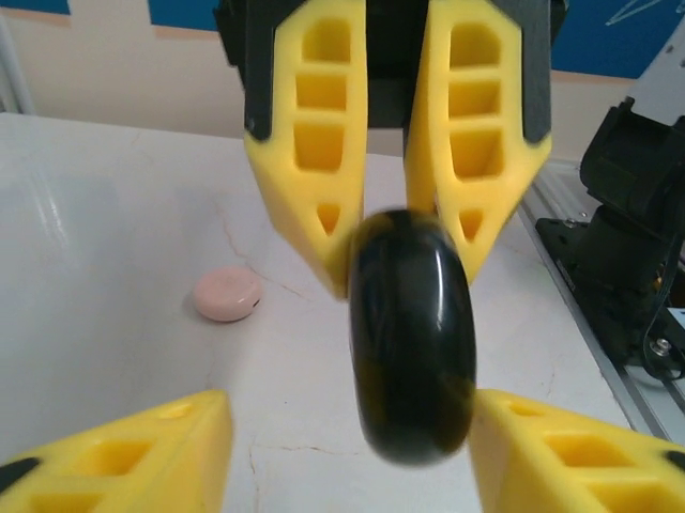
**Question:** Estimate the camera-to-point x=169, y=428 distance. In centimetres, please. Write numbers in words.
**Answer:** Seven centimetres.

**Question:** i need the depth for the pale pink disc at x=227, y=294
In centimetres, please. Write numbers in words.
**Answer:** Thirty centimetres.

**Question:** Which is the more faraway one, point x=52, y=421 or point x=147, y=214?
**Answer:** Point x=147, y=214.

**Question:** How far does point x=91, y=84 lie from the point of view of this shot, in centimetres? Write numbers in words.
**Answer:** Sixty-two centimetres.

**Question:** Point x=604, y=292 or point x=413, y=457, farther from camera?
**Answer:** Point x=604, y=292.

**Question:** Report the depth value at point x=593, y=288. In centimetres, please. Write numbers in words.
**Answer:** Thirty-six centimetres.

